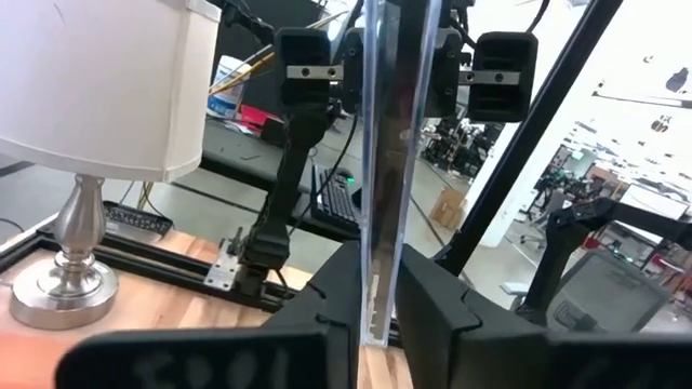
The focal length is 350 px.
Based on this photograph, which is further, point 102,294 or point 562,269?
point 562,269

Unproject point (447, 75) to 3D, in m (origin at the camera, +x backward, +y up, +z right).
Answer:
(-0.235, 0.082, 0.066)

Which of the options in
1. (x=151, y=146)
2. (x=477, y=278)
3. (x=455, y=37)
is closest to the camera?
(x=455, y=37)

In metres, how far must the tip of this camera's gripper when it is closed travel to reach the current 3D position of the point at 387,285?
0.018

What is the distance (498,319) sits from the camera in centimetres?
6.2

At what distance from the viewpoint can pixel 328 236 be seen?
1.039m

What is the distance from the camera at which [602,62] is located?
3922 mm

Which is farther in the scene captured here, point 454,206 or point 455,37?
point 454,206

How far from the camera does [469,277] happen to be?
3.286m

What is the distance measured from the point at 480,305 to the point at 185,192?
295.2 centimetres

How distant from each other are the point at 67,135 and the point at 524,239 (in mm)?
5277

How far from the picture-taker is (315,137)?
62.1 cm

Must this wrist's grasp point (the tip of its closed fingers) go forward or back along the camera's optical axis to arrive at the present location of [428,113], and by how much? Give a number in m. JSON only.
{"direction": "forward", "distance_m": 0.129}

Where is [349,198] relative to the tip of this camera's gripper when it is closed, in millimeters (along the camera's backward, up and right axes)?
(-1108, 17, -8)

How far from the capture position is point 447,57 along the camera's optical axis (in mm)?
232

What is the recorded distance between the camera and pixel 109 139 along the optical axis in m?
0.364

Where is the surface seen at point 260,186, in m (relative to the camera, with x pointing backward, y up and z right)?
(-0.978, 0.031, -0.248)

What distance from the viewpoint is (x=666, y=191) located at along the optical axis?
12.811ft

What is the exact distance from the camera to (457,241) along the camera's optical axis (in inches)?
26.85

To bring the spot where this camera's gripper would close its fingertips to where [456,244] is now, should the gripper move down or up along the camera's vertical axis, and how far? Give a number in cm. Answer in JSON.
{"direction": "down", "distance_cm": 7.3}

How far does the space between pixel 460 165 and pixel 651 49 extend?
247.1 centimetres

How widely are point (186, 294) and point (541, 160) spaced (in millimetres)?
4479

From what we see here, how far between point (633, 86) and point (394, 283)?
17.563 feet

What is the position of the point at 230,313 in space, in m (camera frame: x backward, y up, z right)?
(-0.650, -0.217, -0.220)

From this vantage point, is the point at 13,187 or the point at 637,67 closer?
the point at 13,187

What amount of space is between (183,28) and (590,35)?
60.7cm

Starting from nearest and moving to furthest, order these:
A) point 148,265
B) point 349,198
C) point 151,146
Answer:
point 151,146 → point 148,265 → point 349,198
